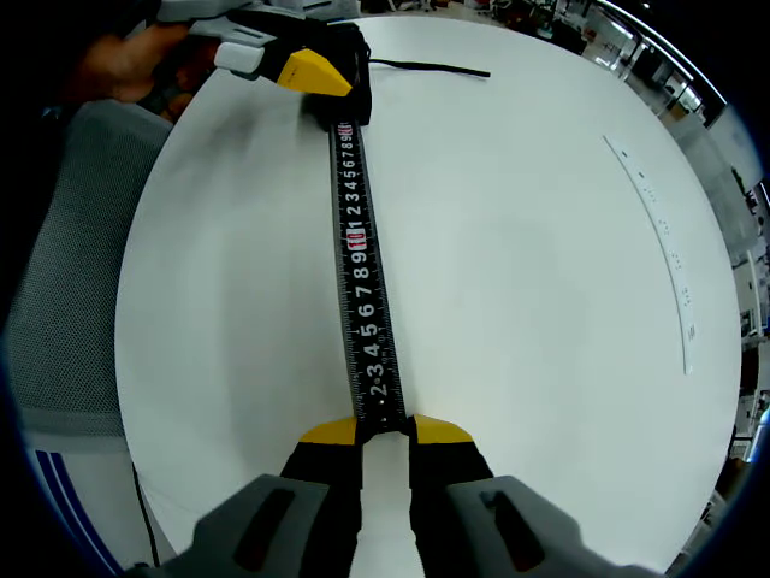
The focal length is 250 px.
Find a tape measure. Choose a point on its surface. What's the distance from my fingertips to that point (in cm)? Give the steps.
Where the fingertips would meet: at (393, 413), depth ≈ 12.5 cm
Tape measure: at (367, 331), depth ≈ 11.8 cm
Forward = object depth − fingertip depth = 11.8 − 12.5 = -0.7 cm
Right of the fingertips ≈ -1.3 cm
Down from the fingertips ≈ -4.6 cm
Distance = √(forward² + right² + down²) = √((-0.7)² + (-1.3)² + (-4.6)²) = 4.8 cm
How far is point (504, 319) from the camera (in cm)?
13.6
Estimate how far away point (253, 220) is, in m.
0.16
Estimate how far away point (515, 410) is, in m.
0.12
